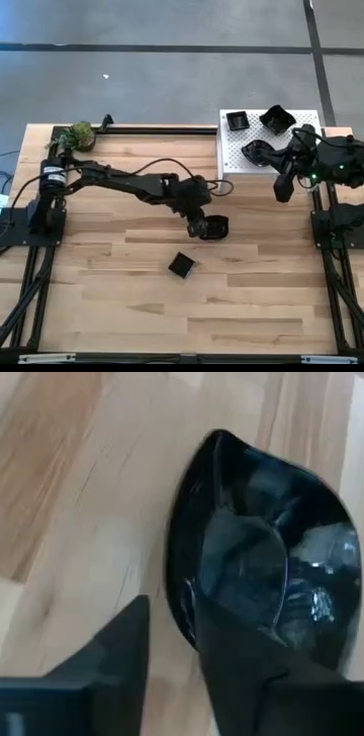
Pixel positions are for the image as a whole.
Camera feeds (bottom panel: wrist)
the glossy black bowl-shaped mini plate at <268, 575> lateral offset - right: 3 centimetres
